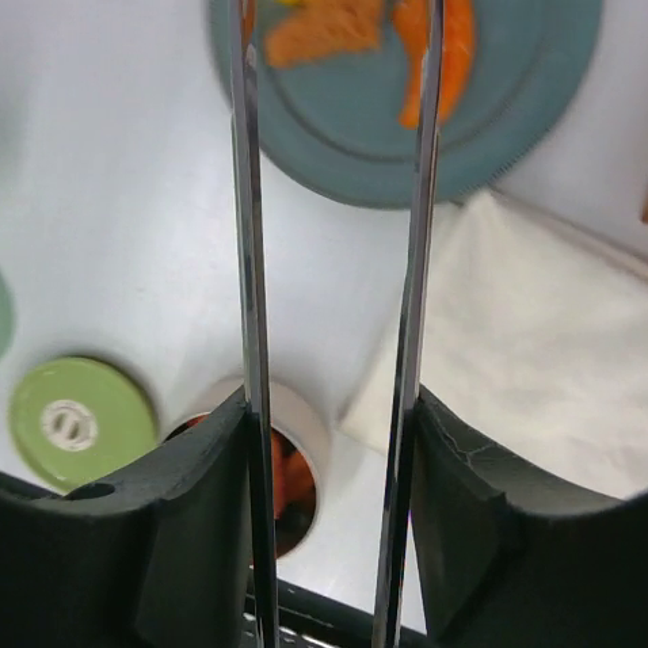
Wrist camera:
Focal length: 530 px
### relative to the grey-blue plate @ (331,132), is the cloth @ (617,372) left or right in the picture?
right

### Would a 99mm advance of the gripper push its fingertips past the spot where they're even with the grey-blue plate @ (331,132)? (yes/no)
No.

### Would the fingertips undershoot the level of the cloth @ (617,372) were the gripper moved 60mm forward along its axis? (yes/no)
Yes.

